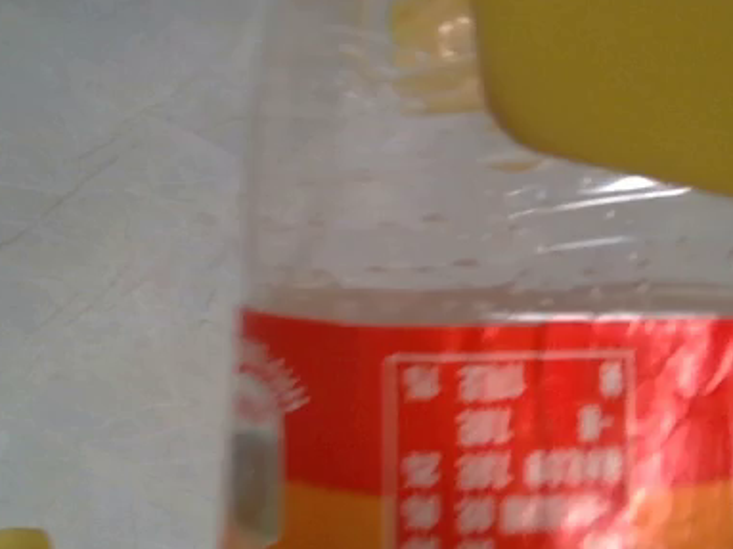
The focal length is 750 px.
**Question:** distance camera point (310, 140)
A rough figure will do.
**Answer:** 0.28 m.

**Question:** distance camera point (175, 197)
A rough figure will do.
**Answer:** 0.26 m.

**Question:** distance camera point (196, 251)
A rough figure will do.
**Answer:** 0.26 m.

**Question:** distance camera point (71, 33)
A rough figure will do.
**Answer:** 0.26 m.

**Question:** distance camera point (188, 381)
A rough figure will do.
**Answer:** 0.25 m.

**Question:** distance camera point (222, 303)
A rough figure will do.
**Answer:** 0.26 m.

